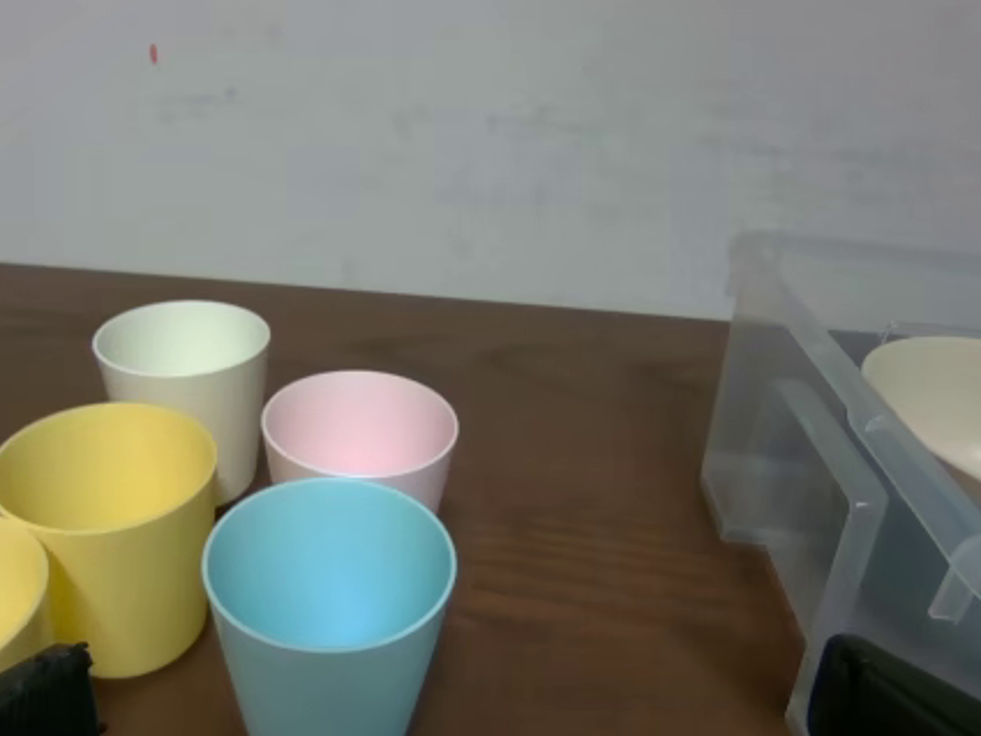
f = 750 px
If x runs from the photo's left edge rightward, is the blue cup at x=328, y=554's x minus the yellow cup at x=98, y=478's x positive? Format: JSON
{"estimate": "yes"}
After a horizontal flip of the image, would the yellow cup at x=98, y=478 sit on the right side of the blue cup at x=328, y=554? Format: JSON
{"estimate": "yes"}
